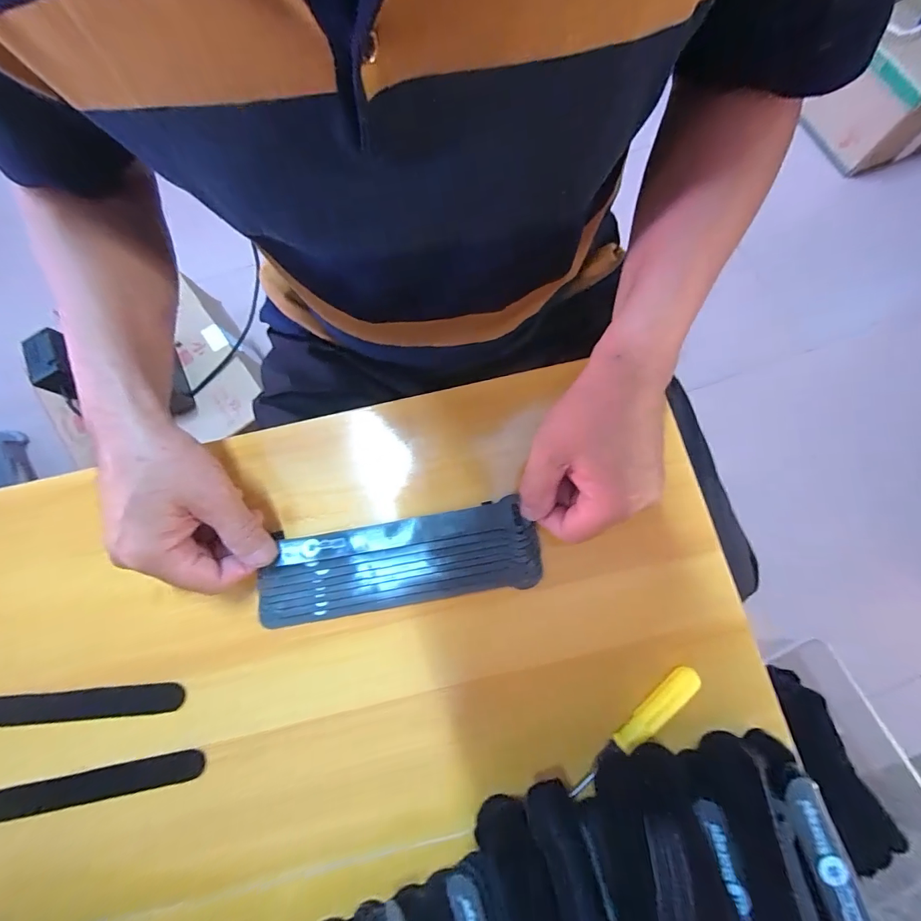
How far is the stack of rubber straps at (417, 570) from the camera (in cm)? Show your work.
Edges: (258, 584), (538, 538)
Physical size ≈ 20.6 cm
Size in pixels = √((538 − 258)² + (584 − 538)²) = 284 px
Focal length ≈ 430 px
Depth = focal length × physical size / size in pixels = 430 × 20.6 / 284 = 31.2 cm
